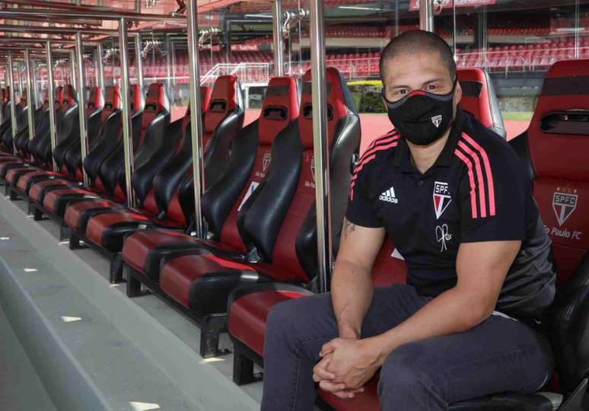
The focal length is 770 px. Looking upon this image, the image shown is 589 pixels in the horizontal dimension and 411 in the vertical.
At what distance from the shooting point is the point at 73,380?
257 cm

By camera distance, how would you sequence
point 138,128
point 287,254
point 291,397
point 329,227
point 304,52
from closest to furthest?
point 291,397, point 329,227, point 287,254, point 304,52, point 138,128

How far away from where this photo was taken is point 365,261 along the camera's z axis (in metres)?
1.71

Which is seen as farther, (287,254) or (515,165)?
(287,254)

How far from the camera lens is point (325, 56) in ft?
7.01

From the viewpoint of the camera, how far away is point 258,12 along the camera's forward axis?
3818 mm

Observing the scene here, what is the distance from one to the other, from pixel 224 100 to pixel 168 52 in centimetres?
168

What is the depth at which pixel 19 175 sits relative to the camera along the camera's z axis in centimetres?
576

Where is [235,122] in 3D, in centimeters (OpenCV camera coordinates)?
(-27, -38, 346)

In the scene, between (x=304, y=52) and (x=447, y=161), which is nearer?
(x=447, y=161)

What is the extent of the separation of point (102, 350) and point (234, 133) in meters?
1.21

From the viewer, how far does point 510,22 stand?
9.43ft

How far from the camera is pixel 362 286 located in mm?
1634

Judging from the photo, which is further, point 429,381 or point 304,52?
point 304,52

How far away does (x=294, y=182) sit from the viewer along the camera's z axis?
8.98 feet

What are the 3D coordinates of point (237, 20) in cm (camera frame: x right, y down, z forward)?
(-30, -99, 412)

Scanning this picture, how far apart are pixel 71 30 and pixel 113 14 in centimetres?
95

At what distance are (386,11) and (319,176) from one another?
1.22 meters

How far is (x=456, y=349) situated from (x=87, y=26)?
14.7 ft

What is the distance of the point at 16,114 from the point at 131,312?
24.6 feet

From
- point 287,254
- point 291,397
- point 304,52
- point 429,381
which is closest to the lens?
point 429,381

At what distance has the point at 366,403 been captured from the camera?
1.46 m

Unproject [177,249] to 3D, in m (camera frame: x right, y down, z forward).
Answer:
(-0.41, 0.15, 2.69)
